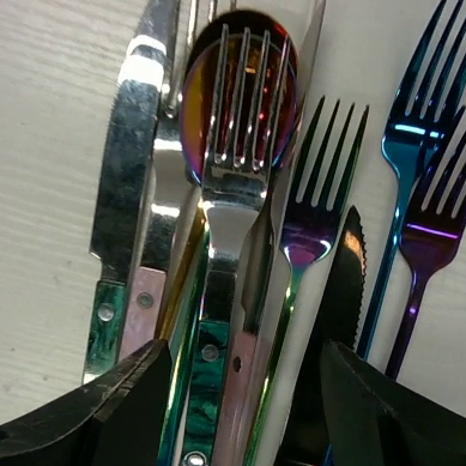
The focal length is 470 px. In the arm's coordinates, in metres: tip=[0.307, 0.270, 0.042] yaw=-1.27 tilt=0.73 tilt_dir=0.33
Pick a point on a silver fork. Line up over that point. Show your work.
Silver fork: pixel (237, 176)
Where the gripper would land: (245, 330)
Error right in the image ≈ -0.003 m
Error up in the image ≈ 0.058 m
Image right, in the arm's axes = (cos(yaw), sin(yaw)) = (cos(-1.27), sin(-1.27)) = (0.296, -0.955)
Image up, in the arm's axes = (-sin(yaw), cos(yaw)) = (0.955, 0.296)
Move = error right × image right + error up × image up = -0.003 × (0.296, -0.955) + 0.058 × (0.955, 0.296) = (0.055, 0.020) m
Target = tip + move = (0.307, 0.270) + (0.055, 0.020) = (0.362, 0.290) m
Distance to move = √(0.055² + 0.020²) = 0.059 m
Already lined up (within 0.02 m)? 0.059 ≥ 0.02, so no
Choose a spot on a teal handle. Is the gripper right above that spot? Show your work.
Teal handle: pixel (207, 370)
Where the gripper would land: (245, 330)
Error right in the image ≈ -0.014 m
Error up in the image ≈ -0.015 m
Image right, in the arm's axes = (cos(yaw), sin(yaw)) = (cos(-1.27), sin(-1.27)) = (0.296, -0.955)
Image up, in the arm's axes = (-sin(yaw), cos(yaw)) = (0.955, 0.296)
Move = error right × image right + error up × image up = -0.014 × (0.296, -0.955) + (-0.015) × (0.955, 0.296) = (-0.018, 0.009) m
Target = tip + move = (0.307, 0.270) + (-0.018, 0.009) = (0.289, 0.279) m
Distance to move = √((-0.018)² + 0.009²) = 0.02012 m
Lined up (within 0.02 m)? 0.02012 ≥ 0.02, so no
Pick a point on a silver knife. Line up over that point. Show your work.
Silver knife: pixel (122, 206)
Where the gripper would land: (245, 330)
Error right in the image ≈ -0.047 m
Error up in the image ≈ 0.047 m
Image right, in the arm's axes = (cos(yaw), sin(yaw)) = (cos(-1.27), sin(-1.27)) = (0.296, -0.955)
Image up, in the arm's axes = (-sin(yaw), cos(yaw)) = (0.955, 0.296)
Move = error right × image right + error up × image up = -0.047 × (0.296, -0.955) + 0.047 × (0.955, 0.296) = (0.031, 0.059) m
Target = tip + move = (0.307, 0.270) + (0.031, 0.059) = (0.338, 0.329) m
Distance to move = √(0.031² + 0.059²) = 0.067 m
Already lined up (within 0.02 m)? 0.067 ≥ 0.02, so no
